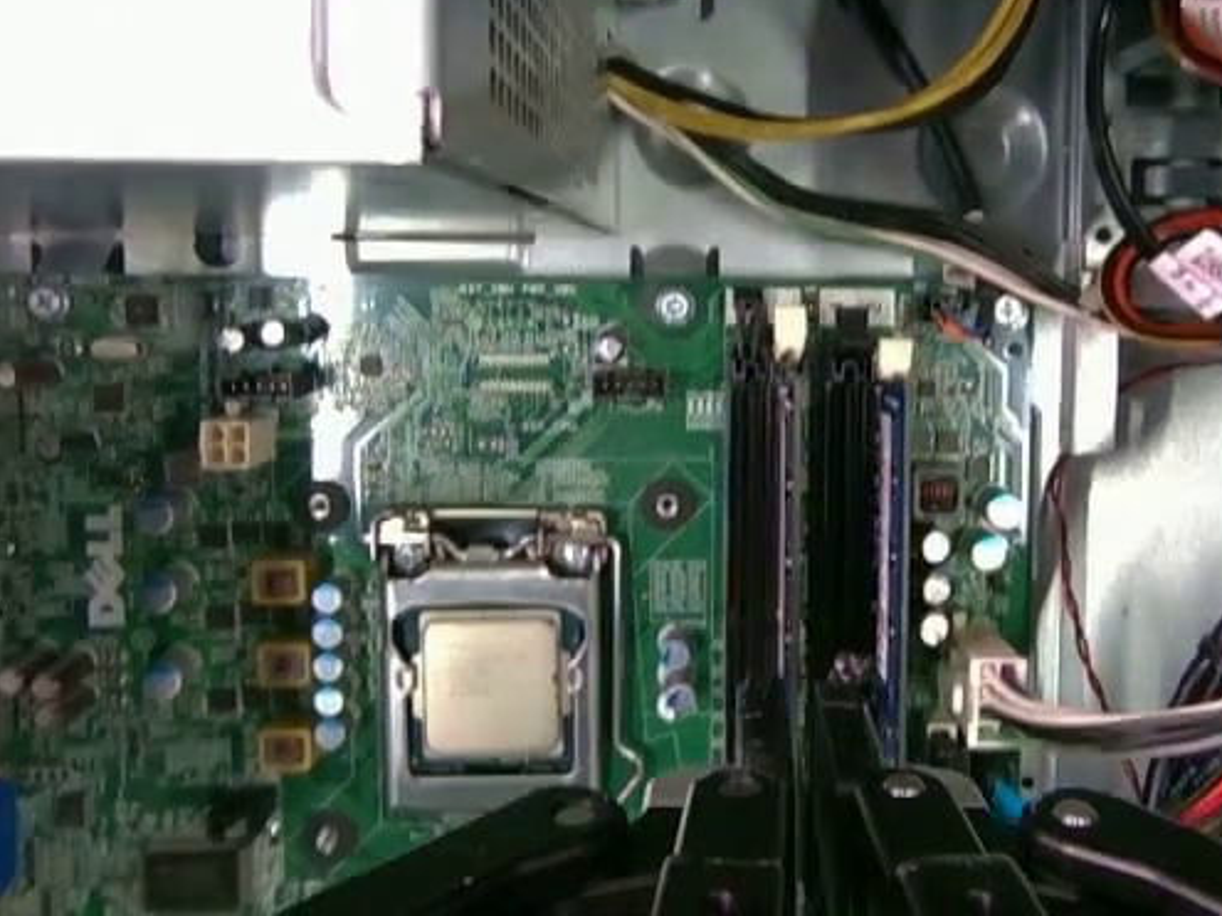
[request] Tell me if the processor is wider than 20 mm.
[reply] yes
[request] Camera distance of the green circuit board in mm? Roughly is fine.
[reply] The green circuit board sits 214 mm from the camera.
[request] How far is the processor from me, looking through this camera in mm? Roughly is fine.
[reply] From the lens, the processor is about 210 mm away.
[request] Say how far the green circuit board seen at x=672, y=374 is from the processor seen at x=497, y=685. Give it in mm. Roughly is fine.
[reply] The distance separating the green circuit board and the processor is roughly 77 mm.
